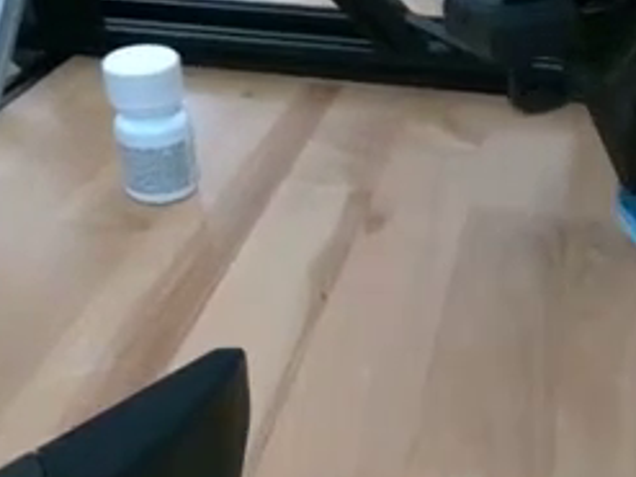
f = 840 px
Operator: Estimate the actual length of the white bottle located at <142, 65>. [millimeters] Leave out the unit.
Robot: 72
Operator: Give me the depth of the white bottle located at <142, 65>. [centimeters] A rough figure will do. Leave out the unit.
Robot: 36
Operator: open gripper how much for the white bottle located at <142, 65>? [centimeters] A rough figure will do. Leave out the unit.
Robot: 3
